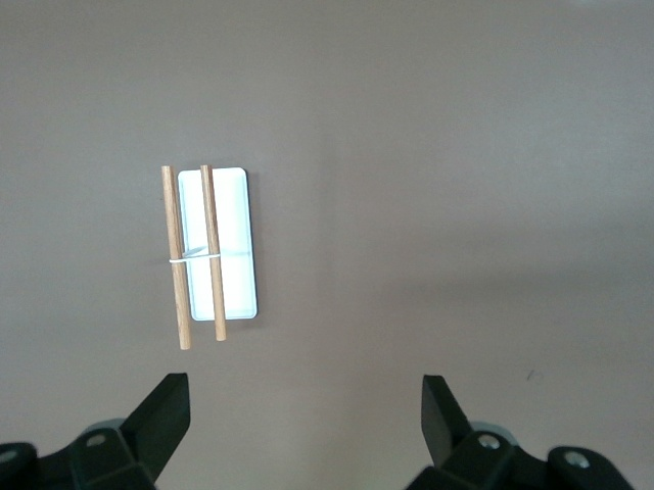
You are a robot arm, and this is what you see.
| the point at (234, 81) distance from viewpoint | 60.3 centimetres. |
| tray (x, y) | (233, 219) |
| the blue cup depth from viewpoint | No blue cup in view. |
